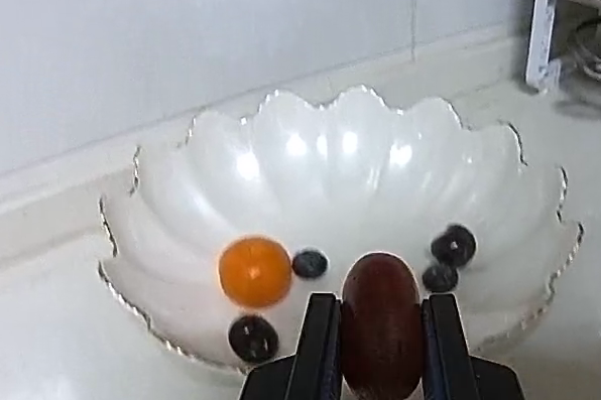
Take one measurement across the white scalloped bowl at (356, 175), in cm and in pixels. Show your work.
True span ≈ 27.4 cm
Opposite edges: (111, 241), (561, 206)
Apparent span = √((561 − 111)² + (241 − 206)²) = 451 px
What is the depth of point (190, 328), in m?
0.326
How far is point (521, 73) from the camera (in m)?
0.689
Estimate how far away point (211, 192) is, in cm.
43.2
